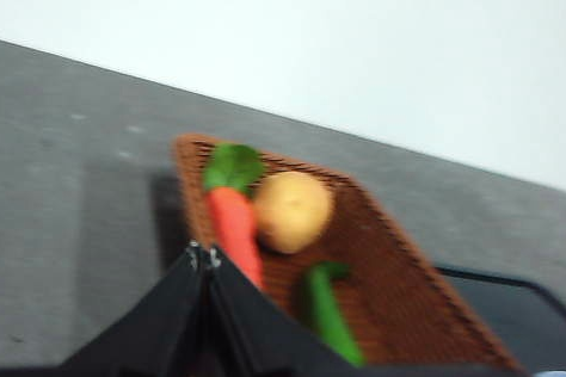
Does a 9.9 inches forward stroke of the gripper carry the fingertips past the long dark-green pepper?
Yes.

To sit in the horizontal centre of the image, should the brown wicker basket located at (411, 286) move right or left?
Left.

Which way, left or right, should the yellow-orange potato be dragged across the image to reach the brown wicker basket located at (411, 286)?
Right.

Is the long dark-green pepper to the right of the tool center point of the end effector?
Yes.

